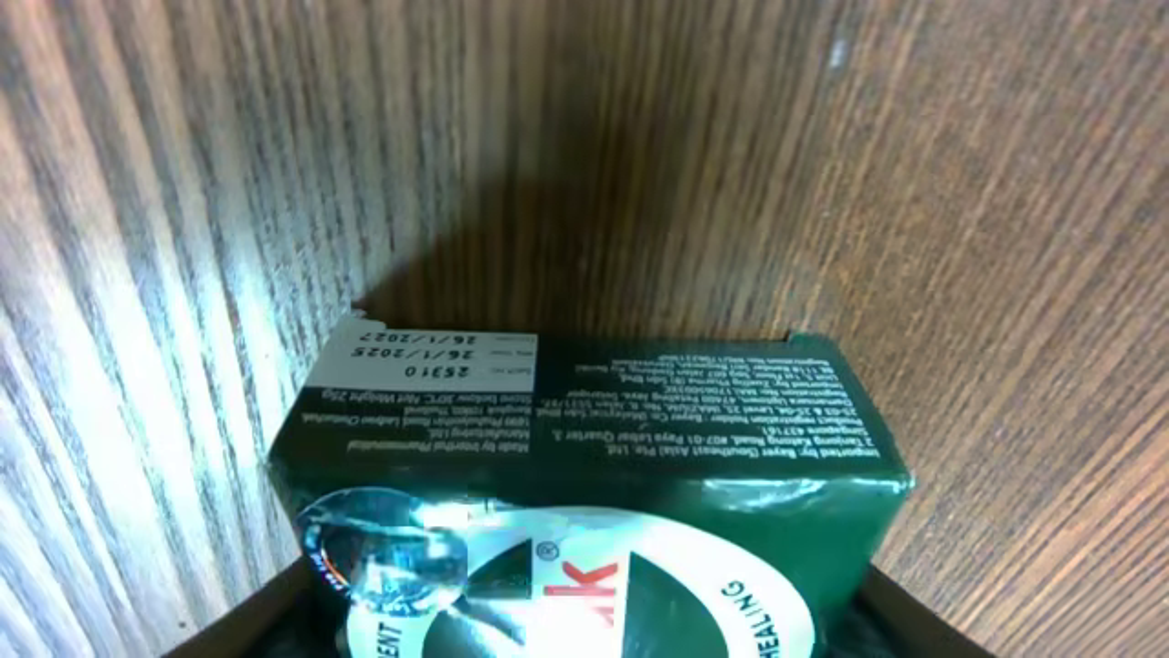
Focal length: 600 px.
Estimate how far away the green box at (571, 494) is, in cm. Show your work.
Physical size ~ 6.2 cm
Edge pixels: (277, 483), (897, 507)
Apparent size = sqrt((897 - 277)**2 + (507 - 483)**2) = 620 px
Distance from the camera = focal length * physical size / apparent size = 600 * 6.2 / 620 = 6.0 cm
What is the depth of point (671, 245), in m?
0.069
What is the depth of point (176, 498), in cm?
9.3
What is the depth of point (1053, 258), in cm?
7.0
